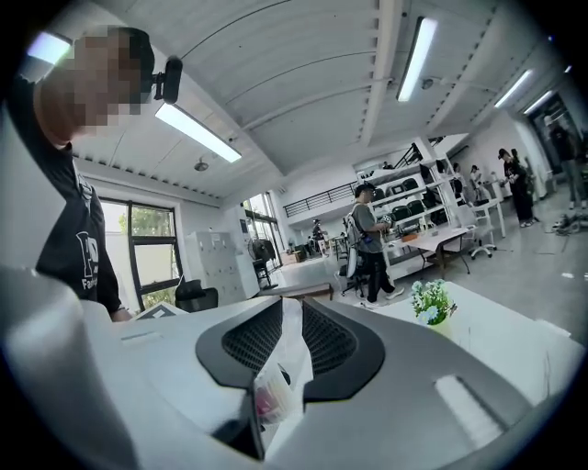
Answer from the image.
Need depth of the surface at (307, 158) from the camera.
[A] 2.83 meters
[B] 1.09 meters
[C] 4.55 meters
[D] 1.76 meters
A
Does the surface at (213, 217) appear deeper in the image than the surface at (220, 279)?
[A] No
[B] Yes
B
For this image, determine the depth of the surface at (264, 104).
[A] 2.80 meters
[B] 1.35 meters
B
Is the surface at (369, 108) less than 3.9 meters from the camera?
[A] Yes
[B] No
A
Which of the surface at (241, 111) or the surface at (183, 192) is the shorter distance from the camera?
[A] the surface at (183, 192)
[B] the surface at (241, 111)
B
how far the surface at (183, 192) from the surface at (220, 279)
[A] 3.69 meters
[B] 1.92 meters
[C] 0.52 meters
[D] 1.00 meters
B
